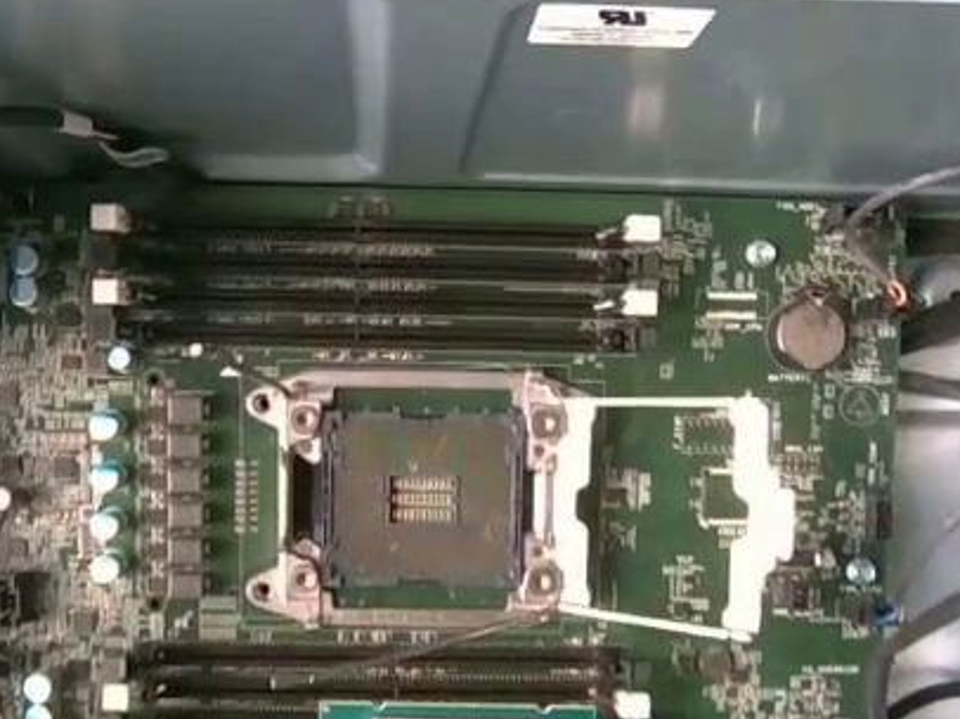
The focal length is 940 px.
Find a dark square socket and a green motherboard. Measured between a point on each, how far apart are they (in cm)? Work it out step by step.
Dark square socket: pixel (414, 502), depth ≈ 27.9 cm
Green motherboard: pixel (764, 687), depth ≈ 28.9 cm
Gap across the image ≈ 12.2 cm
Depth gap = 28.9 − 27.9 = 1.0 cm
Distance = √(gap across the image² + depth gap²) = √(12.2² + 1.0²) = 12.2 cm
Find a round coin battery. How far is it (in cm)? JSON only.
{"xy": [805, 334], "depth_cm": 27.4}
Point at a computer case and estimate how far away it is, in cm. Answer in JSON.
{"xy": [365, 74], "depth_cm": 19.2}
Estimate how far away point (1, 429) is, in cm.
27.7
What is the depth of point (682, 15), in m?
0.16
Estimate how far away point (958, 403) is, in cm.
29.9
